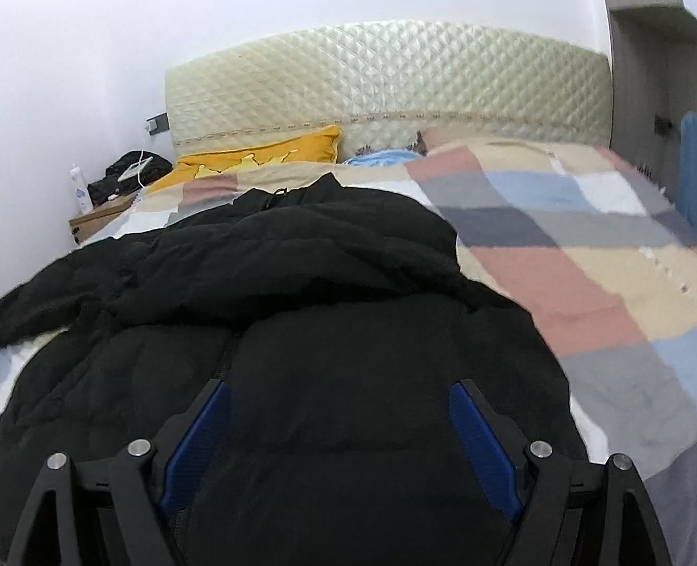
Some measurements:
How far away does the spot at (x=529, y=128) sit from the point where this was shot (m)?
0.892 m

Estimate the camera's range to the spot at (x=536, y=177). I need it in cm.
65.9 cm

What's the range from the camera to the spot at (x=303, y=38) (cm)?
85.3 cm

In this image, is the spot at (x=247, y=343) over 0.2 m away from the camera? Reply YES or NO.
YES

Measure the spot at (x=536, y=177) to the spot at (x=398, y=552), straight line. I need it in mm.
803 mm

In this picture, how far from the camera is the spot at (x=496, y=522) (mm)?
123 mm

